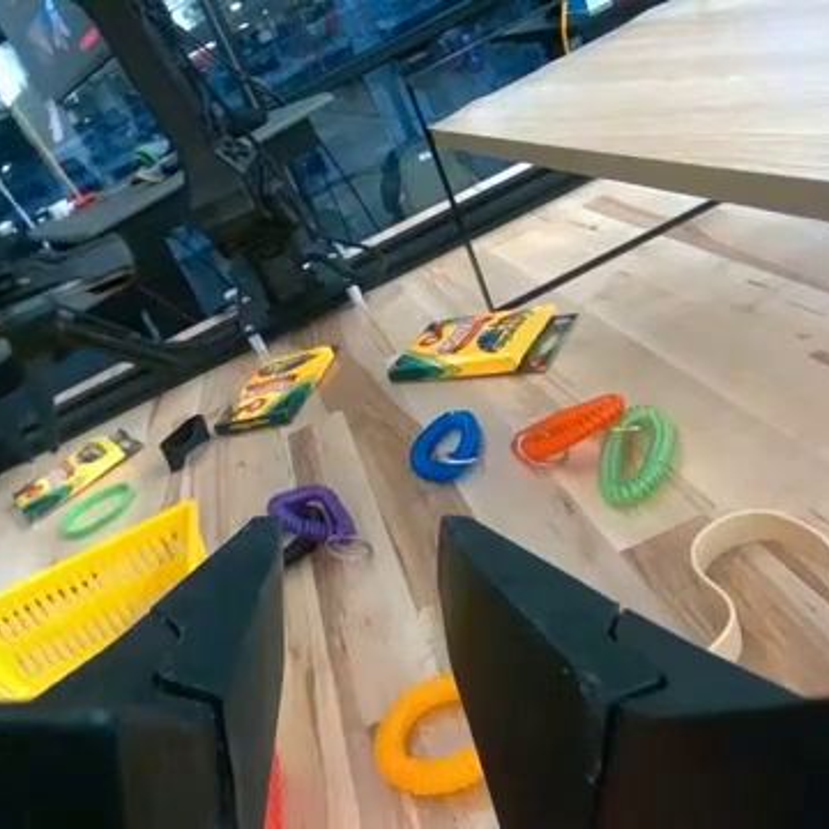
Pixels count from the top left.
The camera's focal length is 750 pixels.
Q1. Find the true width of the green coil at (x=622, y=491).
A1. 3.1 cm

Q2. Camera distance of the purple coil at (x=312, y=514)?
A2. 42.0 cm

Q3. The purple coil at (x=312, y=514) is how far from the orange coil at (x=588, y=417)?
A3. 15.6 cm

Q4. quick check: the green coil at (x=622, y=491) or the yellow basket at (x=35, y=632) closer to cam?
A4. the green coil

